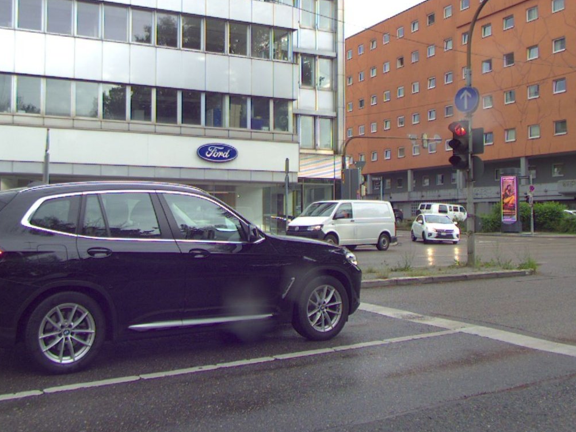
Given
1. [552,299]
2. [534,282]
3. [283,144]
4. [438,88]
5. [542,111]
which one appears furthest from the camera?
[438,88]

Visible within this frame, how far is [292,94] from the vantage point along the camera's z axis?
29106 millimetres

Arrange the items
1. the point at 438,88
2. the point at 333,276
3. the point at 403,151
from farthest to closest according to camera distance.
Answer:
the point at 403,151 → the point at 438,88 → the point at 333,276

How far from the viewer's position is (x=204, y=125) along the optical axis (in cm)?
2663

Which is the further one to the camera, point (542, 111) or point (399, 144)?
point (399, 144)

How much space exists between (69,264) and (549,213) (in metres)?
49.5

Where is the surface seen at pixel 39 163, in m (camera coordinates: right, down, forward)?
(-10.55, -2.15, 22.80)

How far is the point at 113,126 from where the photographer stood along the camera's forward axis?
79.8 feet

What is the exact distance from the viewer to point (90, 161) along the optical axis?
23.9 meters

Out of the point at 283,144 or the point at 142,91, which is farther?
the point at 283,144

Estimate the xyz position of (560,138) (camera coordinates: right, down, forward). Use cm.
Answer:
(2614, -735, 5970)

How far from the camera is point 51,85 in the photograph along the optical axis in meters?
27.1

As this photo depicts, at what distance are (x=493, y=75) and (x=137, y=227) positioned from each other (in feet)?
220

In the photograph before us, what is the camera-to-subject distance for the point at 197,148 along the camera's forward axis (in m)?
26.3

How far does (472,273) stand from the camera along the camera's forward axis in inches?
503

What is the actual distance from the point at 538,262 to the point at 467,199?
176ft

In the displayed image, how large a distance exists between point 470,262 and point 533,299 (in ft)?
14.1

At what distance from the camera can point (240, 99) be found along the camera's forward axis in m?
28.1

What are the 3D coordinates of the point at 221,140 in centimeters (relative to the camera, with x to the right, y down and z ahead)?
(-323, -349, 2689)

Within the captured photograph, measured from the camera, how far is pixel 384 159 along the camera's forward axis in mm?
81684

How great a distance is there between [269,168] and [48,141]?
10.8 m

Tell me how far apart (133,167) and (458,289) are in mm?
17752

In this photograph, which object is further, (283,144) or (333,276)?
(283,144)
